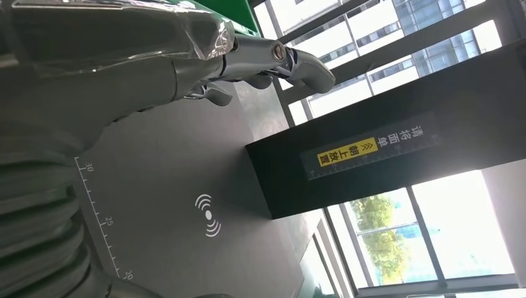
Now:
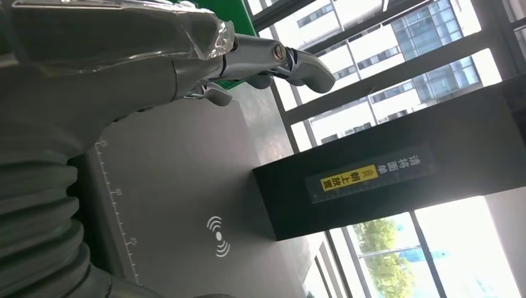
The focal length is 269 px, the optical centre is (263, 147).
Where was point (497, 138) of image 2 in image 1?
[507, 105]
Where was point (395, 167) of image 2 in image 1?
[396, 140]
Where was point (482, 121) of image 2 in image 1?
[492, 87]
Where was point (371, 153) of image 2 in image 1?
[370, 125]
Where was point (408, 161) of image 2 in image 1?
[410, 133]
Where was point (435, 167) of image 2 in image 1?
[439, 138]
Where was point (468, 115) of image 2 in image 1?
[476, 80]
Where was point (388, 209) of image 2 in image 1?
[388, 184]
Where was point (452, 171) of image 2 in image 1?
[457, 141]
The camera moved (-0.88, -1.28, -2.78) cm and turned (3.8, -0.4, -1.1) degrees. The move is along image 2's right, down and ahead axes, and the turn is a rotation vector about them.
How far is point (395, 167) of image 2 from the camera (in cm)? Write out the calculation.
Match in image 1: (396, 140)
Lens distortion: small
Without the rotation = (396, 140) rotated by (-3.8, 0.4, 1.1) degrees = (398, 160)
Shift in y = 160 - 167 = -7 px, too small to triangulate
Depth by eye ~ 41.6 cm
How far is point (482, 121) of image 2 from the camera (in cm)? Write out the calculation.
Match in image 1: (492, 87)
Lens distortion: small
Without the rotation = (492, 87) rotated by (-3.8, 0.4, 1.1) degrees = (493, 110)
Shift in x = 493 - 482 = 11 px
Pixels from centre = 493 - 263 = 230 px
Depth = (focal length * move right - pixels from centre * move ahead) / shift = (269 * (-0.88) - 230 * (-2.78)) / 11 = (-236.72 - (-639.4)) / 11 = 402.68 / 11 = 36.6 cm
